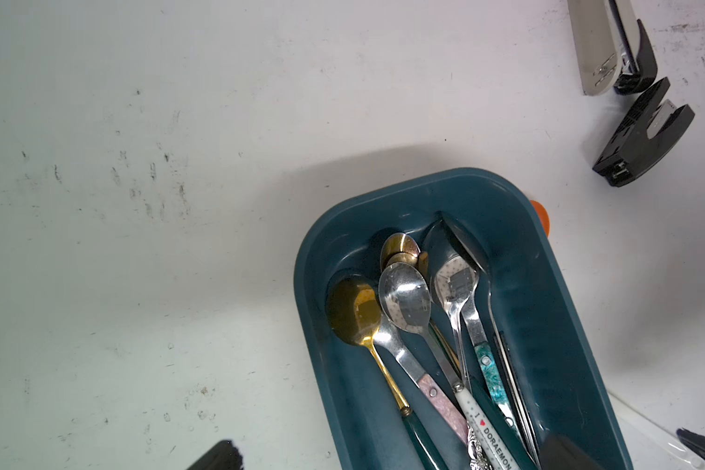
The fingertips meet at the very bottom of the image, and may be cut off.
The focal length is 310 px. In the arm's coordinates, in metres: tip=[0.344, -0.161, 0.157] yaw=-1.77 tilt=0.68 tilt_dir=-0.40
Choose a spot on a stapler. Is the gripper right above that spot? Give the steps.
Stapler: at (652, 127)
Going straight down, the gripper lands at: (363, 386)
Error right in the picture ≈ 0.263 m
Error up in the picture ≈ 0.214 m
Picture right, in the arm's axes = (cos(yaw), sin(yaw)) = (cos(-1.77), sin(-1.77)) = (-0.198, -0.980)
Picture up, in the arm's axes = (-sin(yaw), cos(yaw)) = (0.980, -0.198)
Move = error right × picture right + error up × picture up = 0.263 × (-0.198, -0.980) + 0.214 × (0.980, -0.198) = (0.158, -0.300) m
Goal = tip + move = (0.344, -0.161) + (0.158, -0.300) = (0.502, -0.461) m
Length of the move = √(0.158² + (-0.300)²) = 0.339 m
Lined up (within 0.02 m)? 0.339 ≥ 0.02, so no
